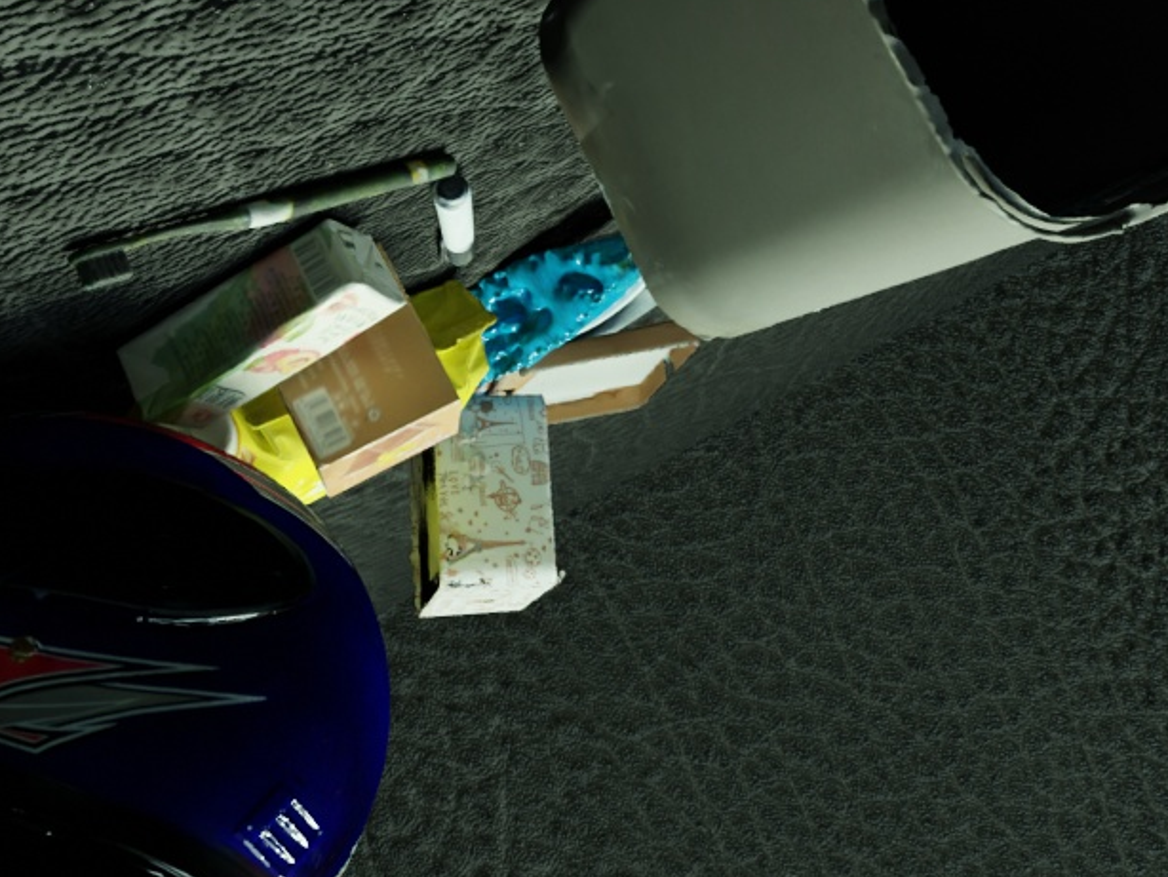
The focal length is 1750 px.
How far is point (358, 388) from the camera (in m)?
0.852
